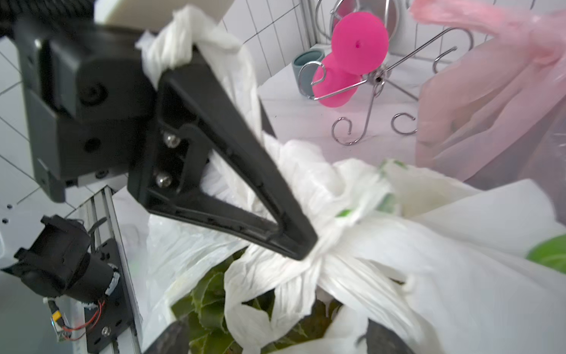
How far does the camera sit from the surface at (94, 266)? Answer in metres. -> 0.378 metres.
Looking at this photo, what's the depth of the surface at (290, 104)? Answer in metres. -> 0.637 metres.
how far is the surface at (94, 266) from the surface at (317, 245) in real life
Answer in metres. -> 0.424 metres.
Please determine how far apart the surface at (253, 123) and the surface at (272, 327) are. Answer in metres. -> 0.088 metres.
